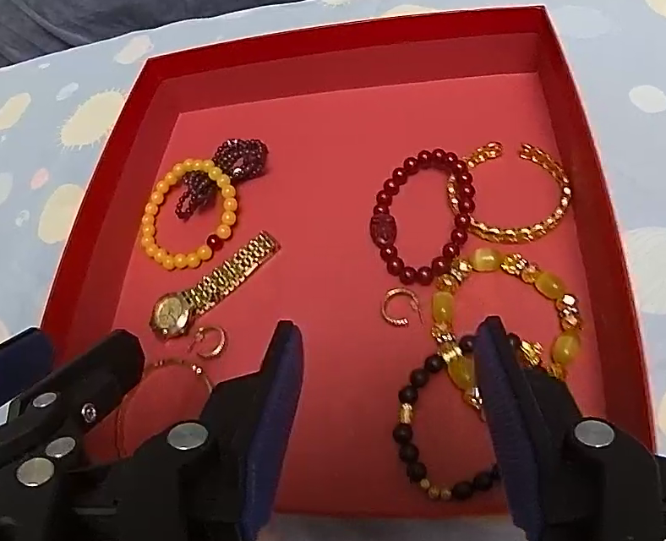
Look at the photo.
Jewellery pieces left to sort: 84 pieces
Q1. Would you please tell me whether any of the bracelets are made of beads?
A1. Yes, several are.

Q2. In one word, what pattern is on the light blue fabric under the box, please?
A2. Spots

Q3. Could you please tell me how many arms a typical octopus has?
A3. Eight arms

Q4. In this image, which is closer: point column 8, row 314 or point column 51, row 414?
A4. Point column 51, row 414

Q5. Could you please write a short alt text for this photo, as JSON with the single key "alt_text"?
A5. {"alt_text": "Bracelets, a watch and other jewellery laid out in an open box, with dark gripper fingers in the foreground"}

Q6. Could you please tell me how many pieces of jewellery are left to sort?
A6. 84 pieces

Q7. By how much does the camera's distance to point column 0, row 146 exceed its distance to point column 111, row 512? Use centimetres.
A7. Around 32 cm

